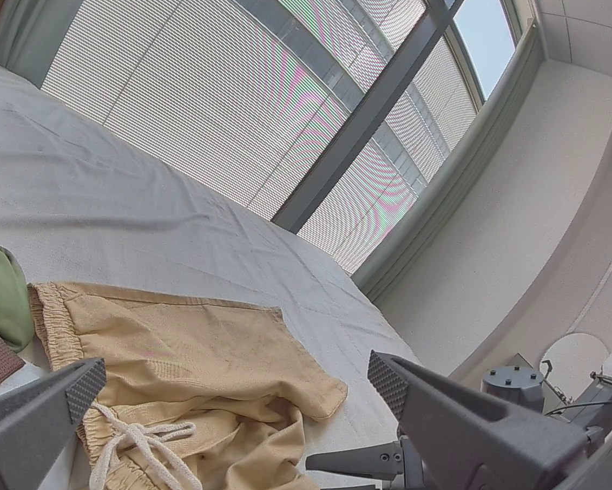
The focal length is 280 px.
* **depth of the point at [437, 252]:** 2.2m.
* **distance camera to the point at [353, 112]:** 1.5m.
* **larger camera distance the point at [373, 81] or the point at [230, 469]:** The point at [373, 81].
